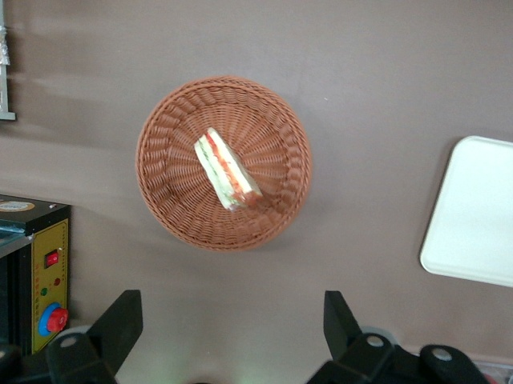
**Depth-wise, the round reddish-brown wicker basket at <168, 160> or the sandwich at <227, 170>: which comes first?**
sandwich

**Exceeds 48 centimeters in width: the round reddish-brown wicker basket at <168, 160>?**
No.

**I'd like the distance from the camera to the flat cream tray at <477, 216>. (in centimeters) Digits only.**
58.1

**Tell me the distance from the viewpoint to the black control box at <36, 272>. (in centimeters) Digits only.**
51.0

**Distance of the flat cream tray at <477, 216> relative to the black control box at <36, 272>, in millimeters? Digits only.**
787

